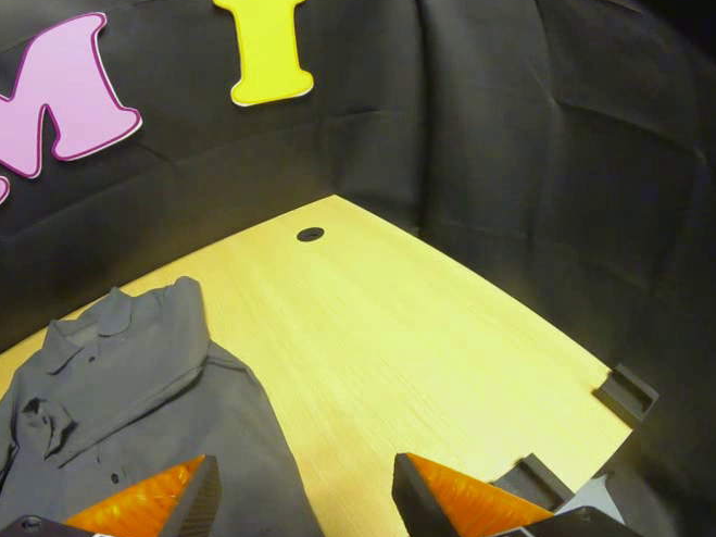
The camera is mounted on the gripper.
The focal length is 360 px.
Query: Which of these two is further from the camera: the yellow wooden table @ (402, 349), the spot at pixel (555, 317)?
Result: The spot at pixel (555, 317).
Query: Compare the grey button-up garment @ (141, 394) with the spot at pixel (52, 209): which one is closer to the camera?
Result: The grey button-up garment @ (141, 394).
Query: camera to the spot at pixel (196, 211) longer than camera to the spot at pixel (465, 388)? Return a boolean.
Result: True
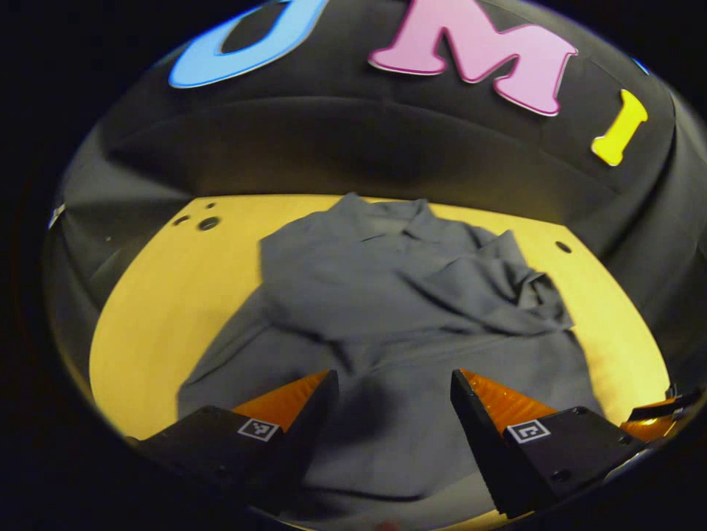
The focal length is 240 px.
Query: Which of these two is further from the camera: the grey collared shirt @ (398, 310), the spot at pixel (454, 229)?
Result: The spot at pixel (454, 229).
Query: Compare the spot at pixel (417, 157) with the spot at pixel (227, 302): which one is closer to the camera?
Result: The spot at pixel (227, 302).
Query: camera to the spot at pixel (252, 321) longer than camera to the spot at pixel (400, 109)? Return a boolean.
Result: False
